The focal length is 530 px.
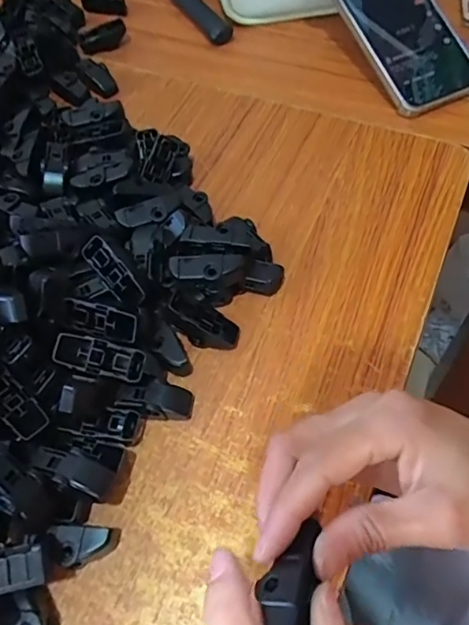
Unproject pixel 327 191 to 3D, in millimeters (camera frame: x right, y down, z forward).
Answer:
(70, -91, 390)

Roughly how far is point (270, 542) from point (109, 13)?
1.720 feet

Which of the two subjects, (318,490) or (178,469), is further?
(178,469)

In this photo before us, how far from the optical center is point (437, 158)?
39.9cm

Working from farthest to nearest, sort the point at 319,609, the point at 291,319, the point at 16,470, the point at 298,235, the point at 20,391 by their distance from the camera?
the point at 298,235
the point at 291,319
the point at 20,391
the point at 16,470
the point at 319,609

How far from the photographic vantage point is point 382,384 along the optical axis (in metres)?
0.311

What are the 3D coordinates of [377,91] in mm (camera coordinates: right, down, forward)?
(124, -190, 449)

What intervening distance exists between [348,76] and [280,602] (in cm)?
42.7

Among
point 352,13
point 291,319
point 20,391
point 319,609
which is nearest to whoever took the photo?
point 319,609

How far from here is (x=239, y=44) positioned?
0.497m

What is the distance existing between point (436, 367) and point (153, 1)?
2.415 feet

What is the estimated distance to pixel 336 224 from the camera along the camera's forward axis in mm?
376

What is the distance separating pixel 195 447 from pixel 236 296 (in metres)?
0.104

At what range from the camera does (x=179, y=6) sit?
0.538 metres

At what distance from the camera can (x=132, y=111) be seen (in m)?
0.448

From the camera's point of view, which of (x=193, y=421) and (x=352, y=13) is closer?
(x=193, y=421)

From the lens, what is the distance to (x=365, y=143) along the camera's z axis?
0.414 metres

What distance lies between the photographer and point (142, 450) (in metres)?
0.299

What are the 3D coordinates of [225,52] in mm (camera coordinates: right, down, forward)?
(-8, -246, 493)

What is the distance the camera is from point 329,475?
204 mm

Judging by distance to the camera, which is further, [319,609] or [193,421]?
[193,421]

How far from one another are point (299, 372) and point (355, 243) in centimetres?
10.6

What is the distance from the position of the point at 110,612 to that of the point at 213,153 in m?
0.319
